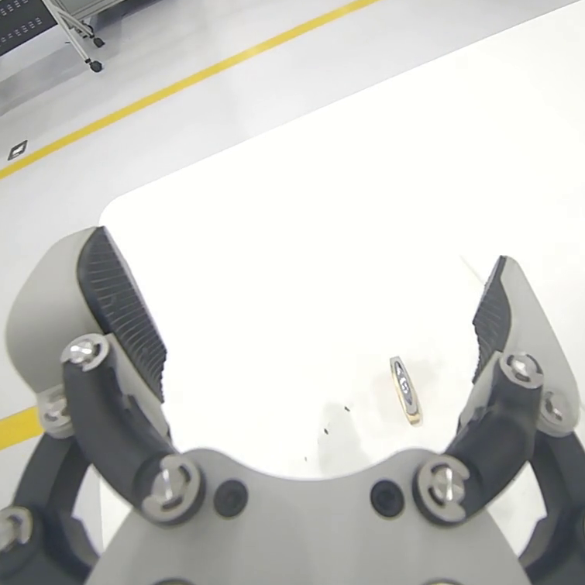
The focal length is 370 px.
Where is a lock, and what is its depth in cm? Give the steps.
Location: (406, 390)
Endpoints: (394, 356), (417, 424)
Apparent size = √((417 - 394)² + (424 - 356)²) = 72 px
Physical size ≈ 5.2 cm
Distance = focal length · physical size / apparent size = 370 · 5.2 / 72 = 26.7 cm
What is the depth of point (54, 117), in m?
2.126
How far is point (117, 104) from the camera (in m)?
1.986
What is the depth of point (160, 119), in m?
1.802
